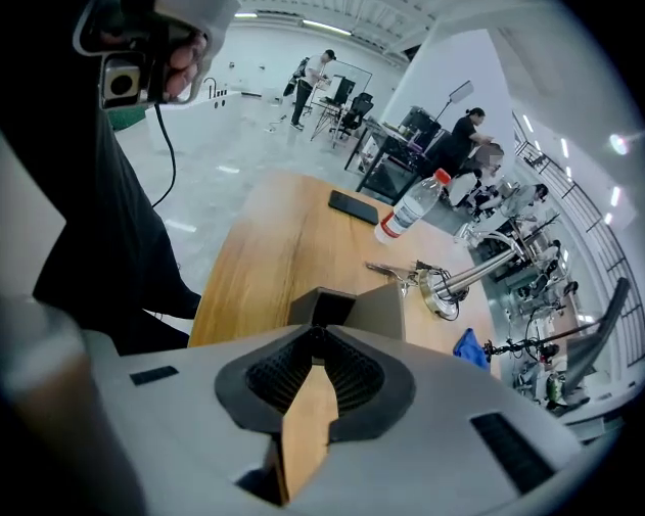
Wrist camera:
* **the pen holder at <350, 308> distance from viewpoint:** 7.1 inches
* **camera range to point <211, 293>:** 8.4 inches
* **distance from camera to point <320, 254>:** 12.6 inches
